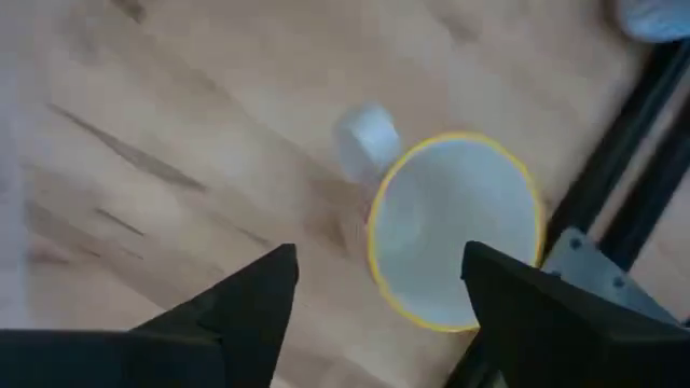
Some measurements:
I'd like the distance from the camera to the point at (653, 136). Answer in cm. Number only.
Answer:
28.6
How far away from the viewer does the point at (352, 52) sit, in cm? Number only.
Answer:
23.8
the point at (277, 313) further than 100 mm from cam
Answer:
no
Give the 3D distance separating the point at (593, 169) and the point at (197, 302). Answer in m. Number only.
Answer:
0.313
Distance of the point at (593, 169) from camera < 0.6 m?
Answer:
yes
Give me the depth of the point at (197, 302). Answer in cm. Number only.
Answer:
6.6
